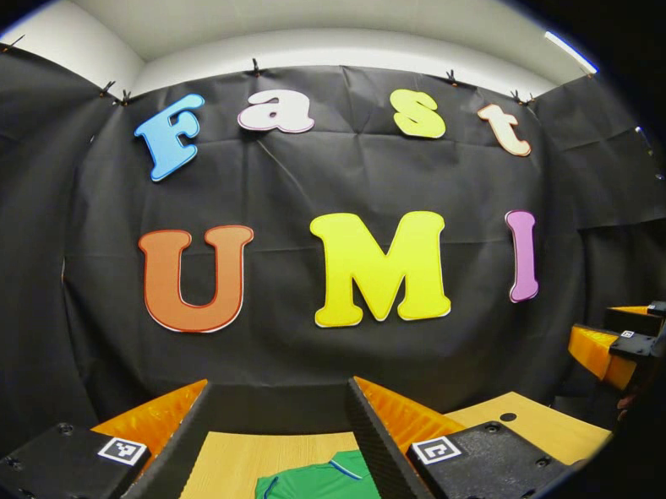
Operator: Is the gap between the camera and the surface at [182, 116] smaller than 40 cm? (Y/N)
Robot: N
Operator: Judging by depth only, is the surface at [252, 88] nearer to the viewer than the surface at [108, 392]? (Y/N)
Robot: N
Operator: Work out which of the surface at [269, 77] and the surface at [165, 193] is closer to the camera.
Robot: the surface at [165, 193]
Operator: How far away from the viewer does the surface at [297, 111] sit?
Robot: around 75.3 cm
